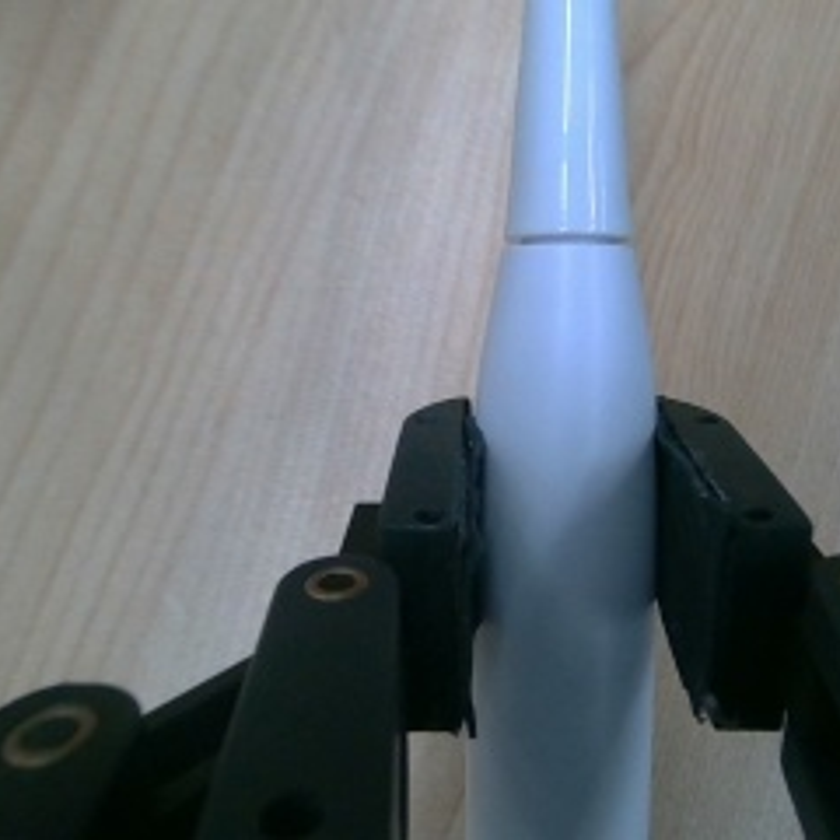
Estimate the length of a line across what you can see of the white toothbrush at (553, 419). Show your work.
True size ≈ 2.2 cm
Edges: (476, 418), (651, 422)
Size in the image = √((651 − 476)² + (422 − 418)²) = 175 px
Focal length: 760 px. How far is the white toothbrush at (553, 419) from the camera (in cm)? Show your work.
Depth = focal length × true size ÷ size in the image = 760 × 2.2 ÷ 175 = 9.6 cm
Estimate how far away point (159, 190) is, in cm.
15.5
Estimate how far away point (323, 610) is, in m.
0.068
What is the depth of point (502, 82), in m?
0.157
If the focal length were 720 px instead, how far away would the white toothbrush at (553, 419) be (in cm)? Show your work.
Depth = focal length × true size ÷ size in the image = 720 × 2.2 ÷ 175 = 9.1 cm
